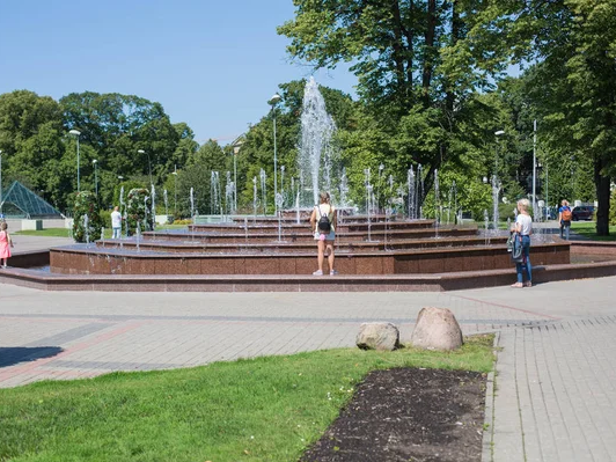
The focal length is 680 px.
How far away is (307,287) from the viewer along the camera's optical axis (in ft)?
44.6

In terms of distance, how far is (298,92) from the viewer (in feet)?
212

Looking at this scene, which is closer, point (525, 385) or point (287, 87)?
point (525, 385)

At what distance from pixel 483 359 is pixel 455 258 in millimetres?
8186

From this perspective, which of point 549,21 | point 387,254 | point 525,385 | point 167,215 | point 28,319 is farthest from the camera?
point 167,215

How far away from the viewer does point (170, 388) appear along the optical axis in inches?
245

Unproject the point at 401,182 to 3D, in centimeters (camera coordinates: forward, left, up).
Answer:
(3152, -431, 225)

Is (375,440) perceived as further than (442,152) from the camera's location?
No

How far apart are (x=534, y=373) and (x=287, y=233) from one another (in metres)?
12.2

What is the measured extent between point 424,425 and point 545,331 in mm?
4491

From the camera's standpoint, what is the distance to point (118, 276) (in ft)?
48.0

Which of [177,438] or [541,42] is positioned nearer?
[177,438]

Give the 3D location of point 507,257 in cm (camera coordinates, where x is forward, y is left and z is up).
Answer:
(1616, -474, -63)

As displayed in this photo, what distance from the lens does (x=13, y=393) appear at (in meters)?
6.42

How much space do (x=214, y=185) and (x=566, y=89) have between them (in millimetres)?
41982

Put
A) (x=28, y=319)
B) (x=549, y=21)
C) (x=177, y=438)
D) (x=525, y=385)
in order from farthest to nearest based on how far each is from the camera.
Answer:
1. (x=549, y=21)
2. (x=28, y=319)
3. (x=525, y=385)
4. (x=177, y=438)

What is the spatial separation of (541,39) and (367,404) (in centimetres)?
2365

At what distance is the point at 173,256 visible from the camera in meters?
15.6

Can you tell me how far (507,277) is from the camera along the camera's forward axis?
14.2m

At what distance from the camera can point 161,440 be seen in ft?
15.5

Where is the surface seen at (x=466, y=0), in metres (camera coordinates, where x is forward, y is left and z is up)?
(26.14, -6.06, 8.83)

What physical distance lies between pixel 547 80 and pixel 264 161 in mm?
42450

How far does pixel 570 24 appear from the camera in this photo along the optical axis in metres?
24.3
